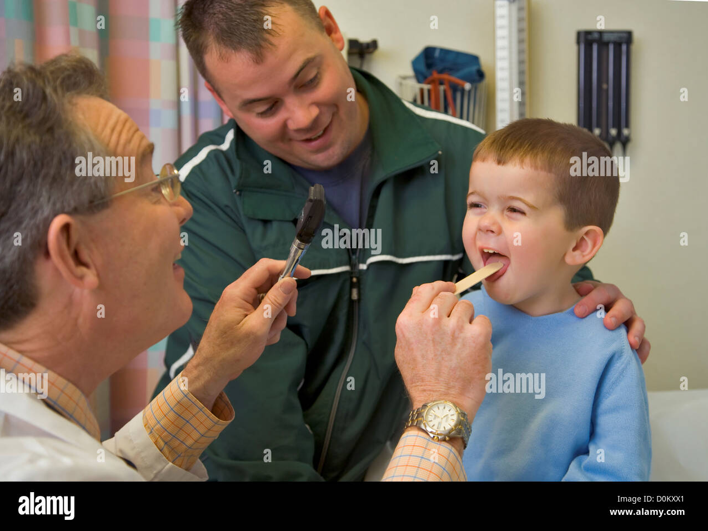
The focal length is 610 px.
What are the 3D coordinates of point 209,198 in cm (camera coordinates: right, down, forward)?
(-30, -14, 129)

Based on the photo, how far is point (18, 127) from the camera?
0.68 m

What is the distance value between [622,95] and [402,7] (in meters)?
0.57

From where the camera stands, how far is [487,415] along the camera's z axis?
99 centimetres

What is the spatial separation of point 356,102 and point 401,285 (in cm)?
40

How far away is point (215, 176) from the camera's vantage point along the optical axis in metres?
1.29

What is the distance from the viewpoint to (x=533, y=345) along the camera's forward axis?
39.3 inches

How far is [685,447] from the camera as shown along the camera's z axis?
1272 mm

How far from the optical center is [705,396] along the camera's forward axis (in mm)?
1305

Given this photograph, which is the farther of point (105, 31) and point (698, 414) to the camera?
point (105, 31)

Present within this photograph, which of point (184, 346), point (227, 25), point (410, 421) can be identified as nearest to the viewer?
point (410, 421)

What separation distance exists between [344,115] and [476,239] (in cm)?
46

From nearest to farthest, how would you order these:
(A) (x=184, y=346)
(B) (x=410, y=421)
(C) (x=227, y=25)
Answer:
(B) (x=410, y=421), (C) (x=227, y=25), (A) (x=184, y=346)

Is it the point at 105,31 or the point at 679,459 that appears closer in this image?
the point at 679,459

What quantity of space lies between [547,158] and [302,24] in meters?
0.55

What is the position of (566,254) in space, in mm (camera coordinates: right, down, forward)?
(340, -17, 977)

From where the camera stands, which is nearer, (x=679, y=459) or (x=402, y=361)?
(x=402, y=361)

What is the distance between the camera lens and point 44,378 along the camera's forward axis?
0.73m

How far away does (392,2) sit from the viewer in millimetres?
1513

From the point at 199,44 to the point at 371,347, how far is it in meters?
0.69

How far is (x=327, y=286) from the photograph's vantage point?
1.21m

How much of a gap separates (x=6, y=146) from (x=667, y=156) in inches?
49.7
